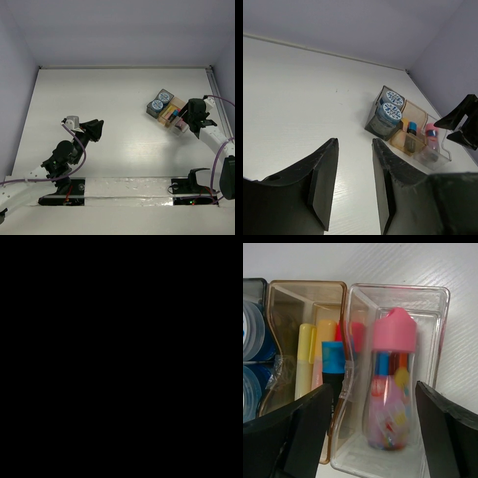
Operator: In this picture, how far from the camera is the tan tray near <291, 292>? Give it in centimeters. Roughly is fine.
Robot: ~22 centimeters.
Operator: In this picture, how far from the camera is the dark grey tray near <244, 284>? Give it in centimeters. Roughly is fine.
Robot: ~21 centimeters.
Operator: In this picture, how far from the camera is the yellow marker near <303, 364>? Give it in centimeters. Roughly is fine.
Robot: ~23 centimeters.
